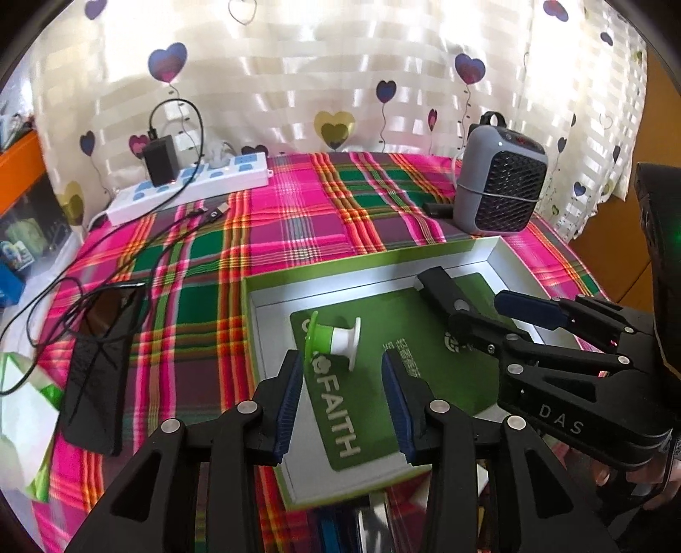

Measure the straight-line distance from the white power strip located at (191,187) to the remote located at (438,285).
31.8 centimetres

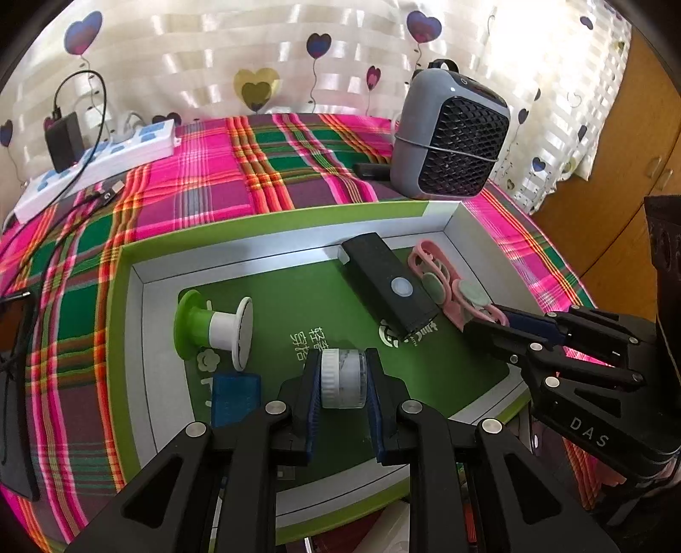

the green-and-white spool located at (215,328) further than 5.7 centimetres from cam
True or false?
true

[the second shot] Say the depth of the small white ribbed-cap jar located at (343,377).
10.1 centimetres

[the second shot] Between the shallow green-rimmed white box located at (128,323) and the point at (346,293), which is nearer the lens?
the shallow green-rimmed white box located at (128,323)

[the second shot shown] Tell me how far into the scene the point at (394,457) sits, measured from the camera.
6.3 centimetres

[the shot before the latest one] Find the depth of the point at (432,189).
35.1 centimetres

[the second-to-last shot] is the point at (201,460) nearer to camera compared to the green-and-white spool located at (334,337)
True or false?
true

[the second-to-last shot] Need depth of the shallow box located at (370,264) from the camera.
20.1 centimetres

